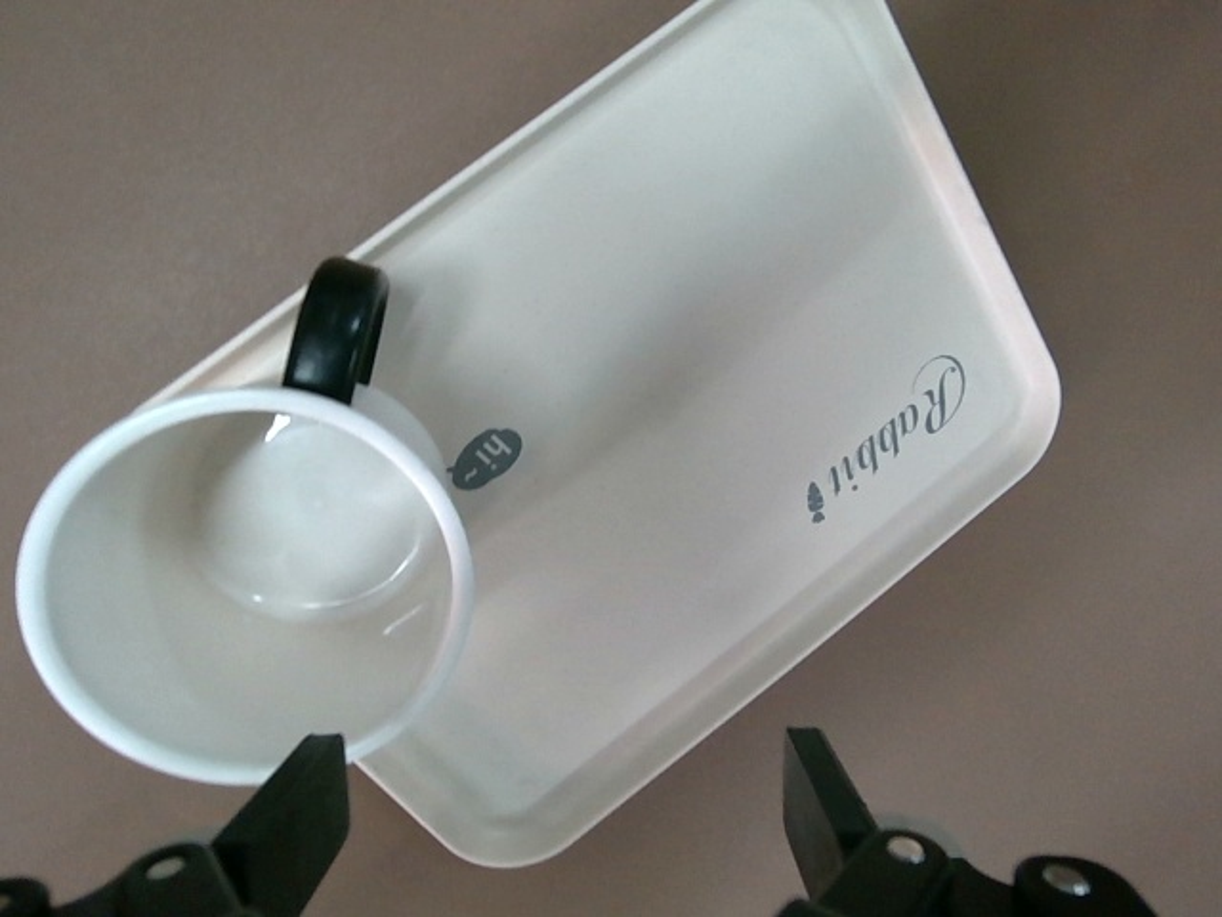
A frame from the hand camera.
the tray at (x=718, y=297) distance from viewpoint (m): 0.272
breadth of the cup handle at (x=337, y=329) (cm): 1.8
